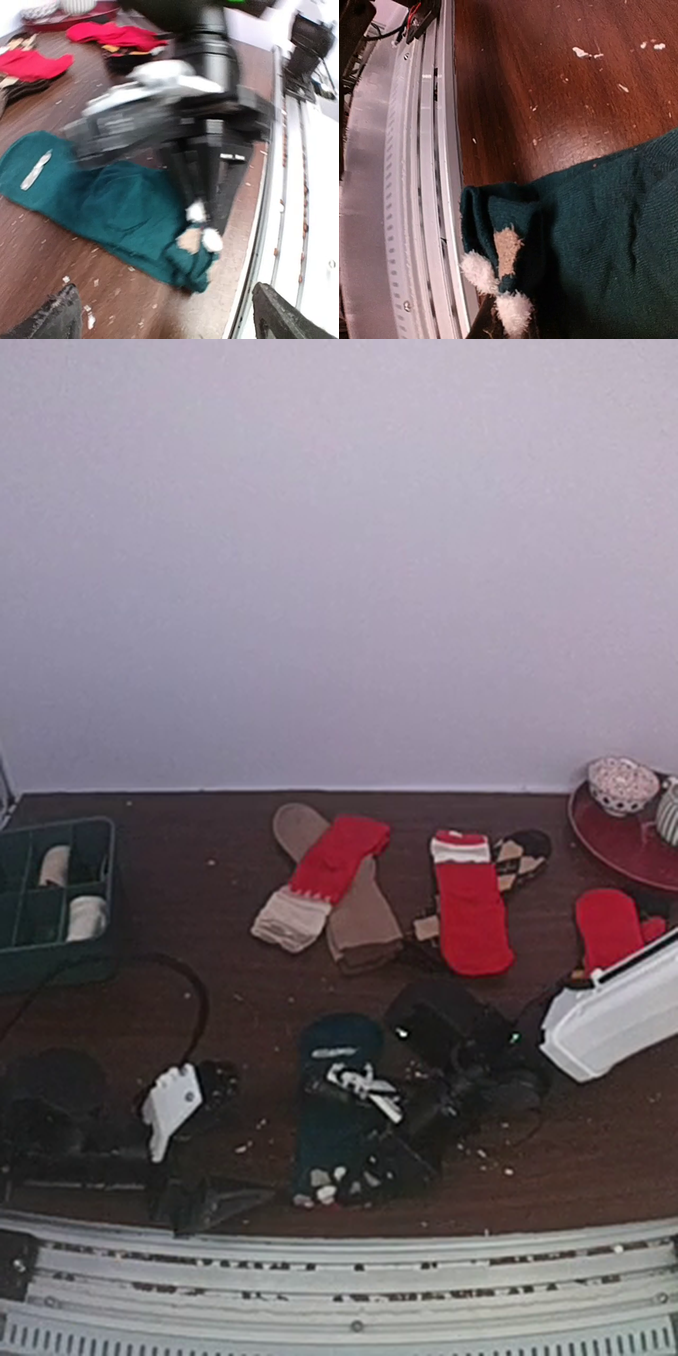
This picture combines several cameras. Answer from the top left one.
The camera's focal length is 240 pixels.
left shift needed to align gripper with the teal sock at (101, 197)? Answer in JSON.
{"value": true}
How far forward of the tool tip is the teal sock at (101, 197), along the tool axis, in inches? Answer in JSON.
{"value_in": 4.1}
